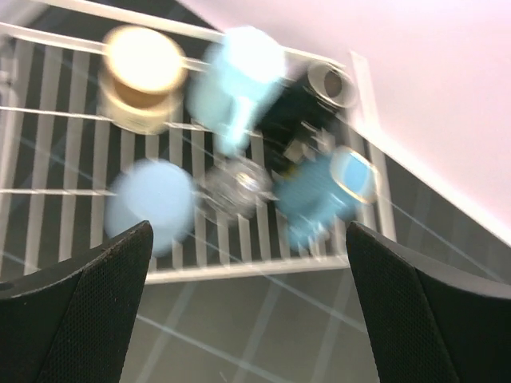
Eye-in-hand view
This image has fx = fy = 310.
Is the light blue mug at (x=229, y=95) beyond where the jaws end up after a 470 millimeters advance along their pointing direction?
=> no
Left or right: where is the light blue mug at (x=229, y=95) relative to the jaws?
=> left
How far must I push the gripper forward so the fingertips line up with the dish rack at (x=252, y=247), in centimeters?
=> 13.2 centimeters
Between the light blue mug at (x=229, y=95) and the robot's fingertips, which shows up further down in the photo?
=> the robot's fingertips
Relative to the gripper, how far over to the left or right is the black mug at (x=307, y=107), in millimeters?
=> 60 millimeters right
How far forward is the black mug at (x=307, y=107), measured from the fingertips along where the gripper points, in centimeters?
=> 20.3 centimeters
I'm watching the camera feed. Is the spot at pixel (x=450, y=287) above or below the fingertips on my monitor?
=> below
